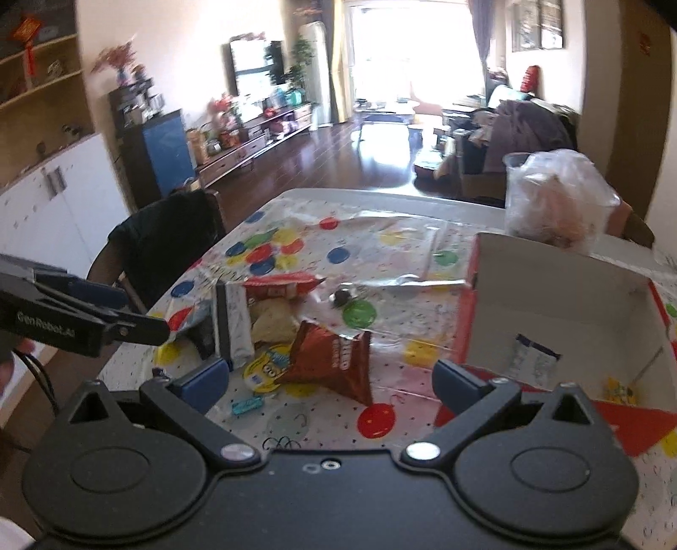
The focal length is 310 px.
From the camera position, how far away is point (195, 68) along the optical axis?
7.589 ft

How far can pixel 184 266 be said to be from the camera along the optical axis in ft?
2.491

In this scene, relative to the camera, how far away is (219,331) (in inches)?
14.19

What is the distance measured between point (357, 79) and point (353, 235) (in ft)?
15.268

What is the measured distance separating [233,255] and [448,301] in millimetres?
374

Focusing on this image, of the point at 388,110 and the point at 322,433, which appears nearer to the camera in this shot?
the point at 322,433

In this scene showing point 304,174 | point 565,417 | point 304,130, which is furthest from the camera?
point 304,130

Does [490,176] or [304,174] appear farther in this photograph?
[304,174]

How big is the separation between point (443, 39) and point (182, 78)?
3459 millimetres

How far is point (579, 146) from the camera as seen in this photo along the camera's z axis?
143.4cm

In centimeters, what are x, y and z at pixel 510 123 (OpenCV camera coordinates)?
(107.9, -99.9, 150.0)

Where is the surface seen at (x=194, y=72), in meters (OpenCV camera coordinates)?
(-1.334, -2.103, 2.320)

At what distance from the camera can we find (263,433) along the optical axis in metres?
0.296

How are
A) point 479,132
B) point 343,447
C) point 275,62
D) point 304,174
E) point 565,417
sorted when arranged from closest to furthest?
point 565,417 → point 343,447 → point 479,132 → point 304,174 → point 275,62

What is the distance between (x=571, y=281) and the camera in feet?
1.082

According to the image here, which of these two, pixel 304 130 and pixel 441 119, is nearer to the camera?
pixel 441 119

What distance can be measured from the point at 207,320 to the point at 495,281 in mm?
384

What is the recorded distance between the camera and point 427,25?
10.240ft

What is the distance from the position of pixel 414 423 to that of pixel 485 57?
4.831 metres

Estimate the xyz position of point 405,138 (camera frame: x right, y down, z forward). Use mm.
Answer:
(904, -1858, 3530)

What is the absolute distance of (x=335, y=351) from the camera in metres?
0.311

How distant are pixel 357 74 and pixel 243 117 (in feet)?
6.985

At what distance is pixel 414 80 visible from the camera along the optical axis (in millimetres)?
3748
